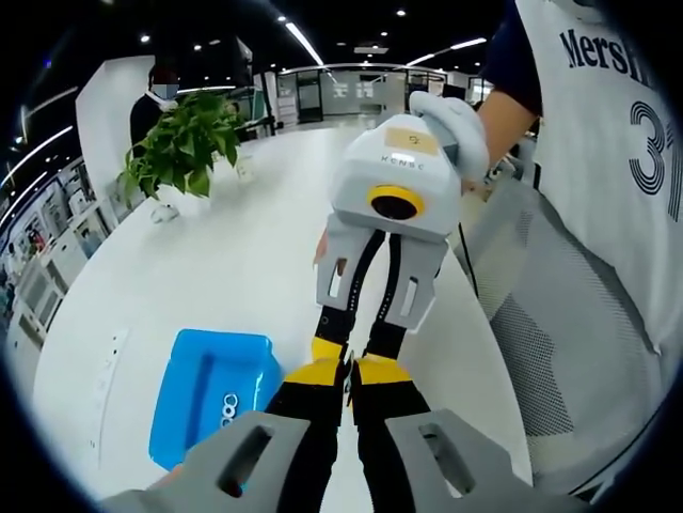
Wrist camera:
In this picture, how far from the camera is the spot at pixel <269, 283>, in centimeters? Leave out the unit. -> 32.8
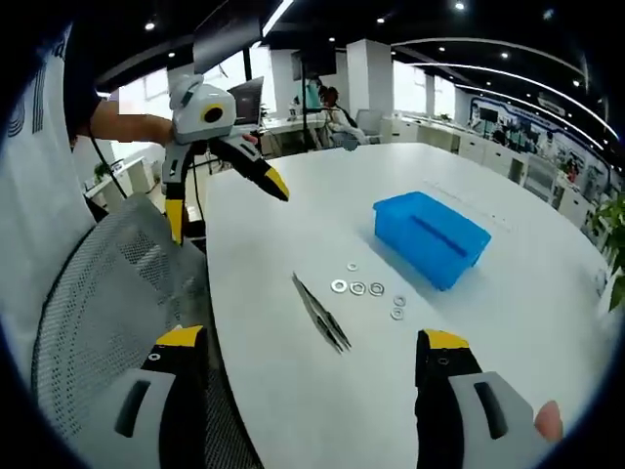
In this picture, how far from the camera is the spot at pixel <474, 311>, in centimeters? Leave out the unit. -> 19.3
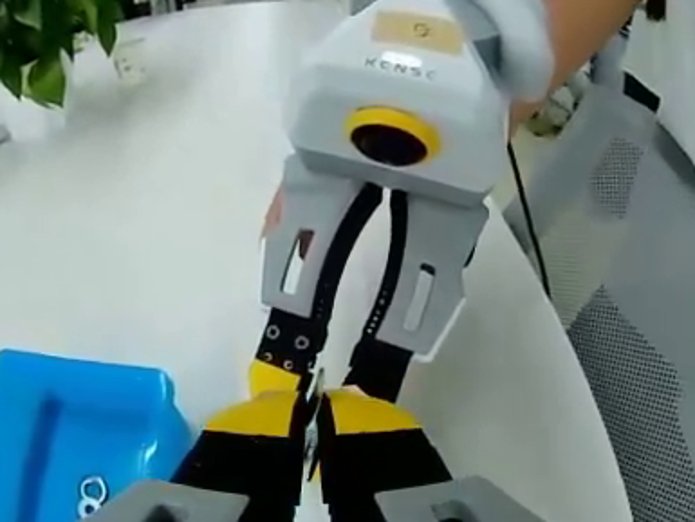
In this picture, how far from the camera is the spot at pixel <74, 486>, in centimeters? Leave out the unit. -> 14.9
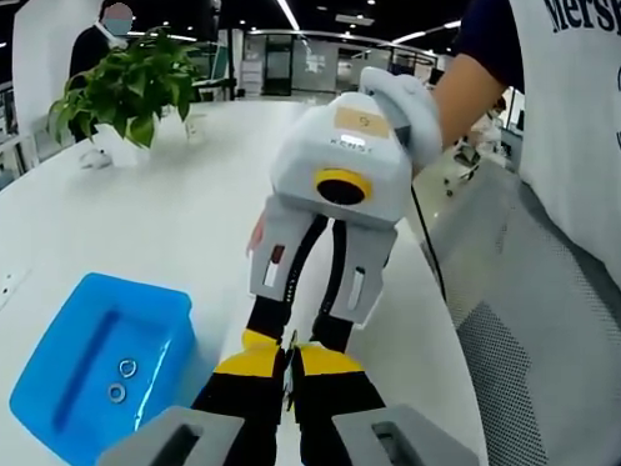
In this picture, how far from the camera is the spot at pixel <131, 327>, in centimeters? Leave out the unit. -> 20.3
